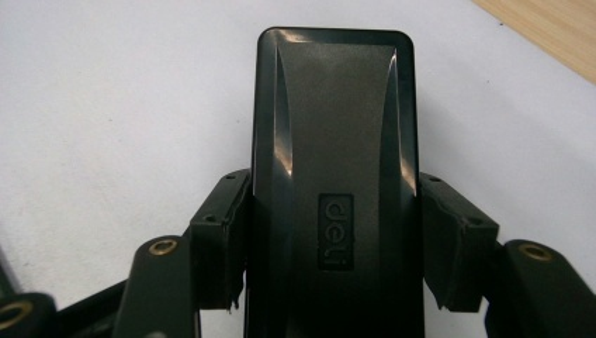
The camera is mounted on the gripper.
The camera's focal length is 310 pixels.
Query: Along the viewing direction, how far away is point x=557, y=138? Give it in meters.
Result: The depth is 0.136 m.
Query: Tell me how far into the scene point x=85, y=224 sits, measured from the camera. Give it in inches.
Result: That's 5.2 in.
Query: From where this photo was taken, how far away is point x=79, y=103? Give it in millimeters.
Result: Estimated at 151 mm.
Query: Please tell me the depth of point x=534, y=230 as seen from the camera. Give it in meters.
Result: It's roughly 0.124 m from the lens.
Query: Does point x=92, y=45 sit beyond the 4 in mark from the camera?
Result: Yep.
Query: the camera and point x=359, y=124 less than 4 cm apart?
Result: Nope.
